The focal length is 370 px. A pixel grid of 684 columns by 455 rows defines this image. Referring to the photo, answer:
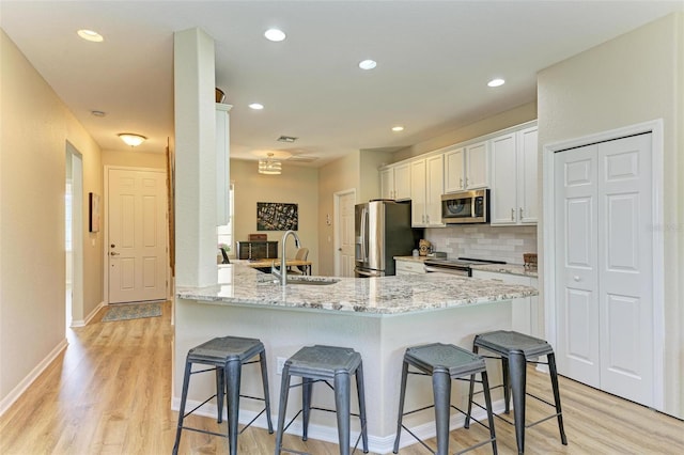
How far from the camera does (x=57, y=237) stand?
3572 mm

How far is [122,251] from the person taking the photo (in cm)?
611

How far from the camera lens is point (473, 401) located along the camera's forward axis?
2.41 metres

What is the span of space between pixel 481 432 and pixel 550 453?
371 millimetres

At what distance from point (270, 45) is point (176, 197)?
1.27 meters

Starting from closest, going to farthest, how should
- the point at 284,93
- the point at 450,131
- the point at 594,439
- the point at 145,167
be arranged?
the point at 594,439, the point at 284,93, the point at 450,131, the point at 145,167

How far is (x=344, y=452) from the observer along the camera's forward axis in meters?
1.67

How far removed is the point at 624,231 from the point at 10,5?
419cm

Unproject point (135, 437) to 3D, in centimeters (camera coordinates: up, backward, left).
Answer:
(-123, -218, 121)

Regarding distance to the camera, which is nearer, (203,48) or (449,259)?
(203,48)

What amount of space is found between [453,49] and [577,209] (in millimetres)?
1587

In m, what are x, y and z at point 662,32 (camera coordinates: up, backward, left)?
(1.27, -2.42, -2.08)

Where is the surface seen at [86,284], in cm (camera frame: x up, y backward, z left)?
(-75, -488, 336)

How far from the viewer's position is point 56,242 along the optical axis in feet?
11.6

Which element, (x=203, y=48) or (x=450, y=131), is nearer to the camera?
(x=203, y=48)

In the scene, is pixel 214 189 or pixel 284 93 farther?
pixel 284 93

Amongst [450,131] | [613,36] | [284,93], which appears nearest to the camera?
[613,36]

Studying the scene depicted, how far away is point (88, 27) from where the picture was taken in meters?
2.39

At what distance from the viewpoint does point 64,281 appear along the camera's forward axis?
3.89 meters

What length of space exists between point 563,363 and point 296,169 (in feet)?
19.1

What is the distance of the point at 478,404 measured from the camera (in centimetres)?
233

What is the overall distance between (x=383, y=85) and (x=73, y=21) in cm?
235

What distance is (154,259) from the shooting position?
634cm
